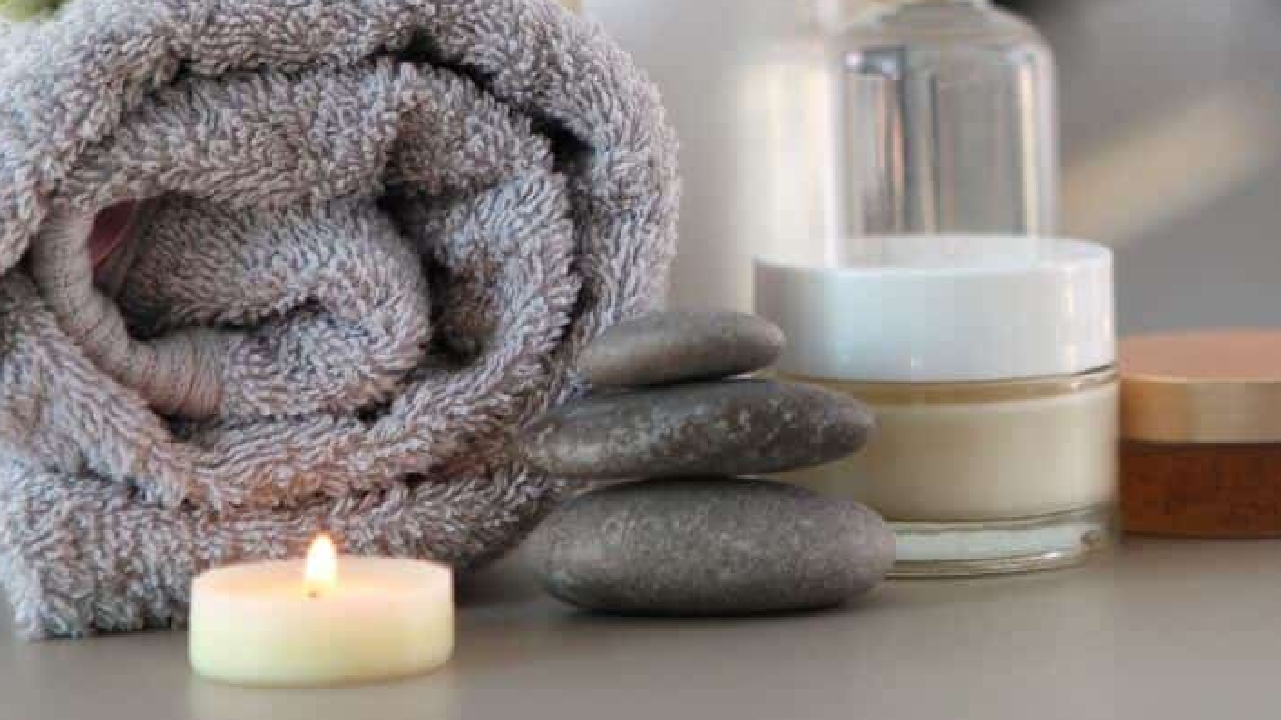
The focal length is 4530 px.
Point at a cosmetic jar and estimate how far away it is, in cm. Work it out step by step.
Position in the image: (964, 392)
Opposite edges: (844, 242), (1089, 550)
Size in pixels = √((1089 - 844)² + (550 - 242)²) = 394 px
Real size ≈ 6.4 cm
Depth = focal length × real size / size in pixels = 4530 × 6.4 / 394 = 73.6 cm
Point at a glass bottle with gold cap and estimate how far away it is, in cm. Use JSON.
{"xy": [942, 71], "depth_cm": 79.4}
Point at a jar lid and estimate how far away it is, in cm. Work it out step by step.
Position in the image: (942, 307)
Opposite edges: (757, 311), (1114, 307)
Size in pixels = √((1114 - 757)² + (311 - 307)²) = 357 px
Real size ≈ 5.8 cm
Depth = focal length × real size / size in pixels = 4530 × 5.8 / 357 = 73.6 cm
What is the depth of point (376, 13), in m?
0.71
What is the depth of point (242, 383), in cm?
71.2
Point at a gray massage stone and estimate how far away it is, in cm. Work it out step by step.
Position in the image: (712, 550)
Opposite edges: (534, 550), (897, 550)
Size in pixels = 897 - 534 = 363 px
Real size ≈ 5.6 cm
Depth = focal length × real size / size in pixels = 4530 × 5.6 / 363 = 69.9 cm
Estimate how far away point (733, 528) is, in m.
0.70
